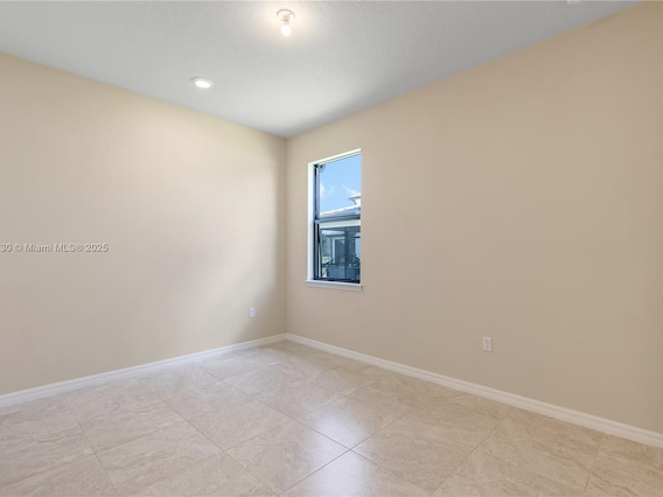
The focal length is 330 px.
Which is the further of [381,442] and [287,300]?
[287,300]

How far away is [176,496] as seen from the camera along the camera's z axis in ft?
5.18

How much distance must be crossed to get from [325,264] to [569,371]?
107 inches

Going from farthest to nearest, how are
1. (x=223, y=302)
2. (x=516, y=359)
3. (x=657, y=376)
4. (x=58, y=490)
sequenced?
(x=223, y=302) → (x=516, y=359) → (x=657, y=376) → (x=58, y=490)

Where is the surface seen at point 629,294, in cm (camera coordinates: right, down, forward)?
(186, 29, 205)

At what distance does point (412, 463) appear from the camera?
1.82 m

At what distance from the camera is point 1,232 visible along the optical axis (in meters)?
2.53

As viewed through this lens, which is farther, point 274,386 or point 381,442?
point 274,386

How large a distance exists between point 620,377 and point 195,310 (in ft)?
12.0

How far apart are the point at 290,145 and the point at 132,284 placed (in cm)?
257

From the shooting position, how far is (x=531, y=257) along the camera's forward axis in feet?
7.91

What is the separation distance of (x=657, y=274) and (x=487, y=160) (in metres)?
1.30

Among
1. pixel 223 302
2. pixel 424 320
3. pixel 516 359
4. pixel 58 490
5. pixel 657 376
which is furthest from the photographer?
pixel 223 302

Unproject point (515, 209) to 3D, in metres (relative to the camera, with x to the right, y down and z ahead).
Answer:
(1.40, -0.30, 2.49)

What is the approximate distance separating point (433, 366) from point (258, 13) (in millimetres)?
3053

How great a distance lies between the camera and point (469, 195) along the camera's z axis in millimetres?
2730

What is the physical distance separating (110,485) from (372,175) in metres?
3.09

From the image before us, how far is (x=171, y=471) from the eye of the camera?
5.79 feet

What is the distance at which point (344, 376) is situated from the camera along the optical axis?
3114mm

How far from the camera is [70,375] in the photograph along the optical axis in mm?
2807

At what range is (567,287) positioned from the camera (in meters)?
2.26

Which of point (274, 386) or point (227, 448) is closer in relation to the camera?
point (227, 448)

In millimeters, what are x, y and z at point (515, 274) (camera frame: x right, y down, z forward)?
(1394, 198, 2486)
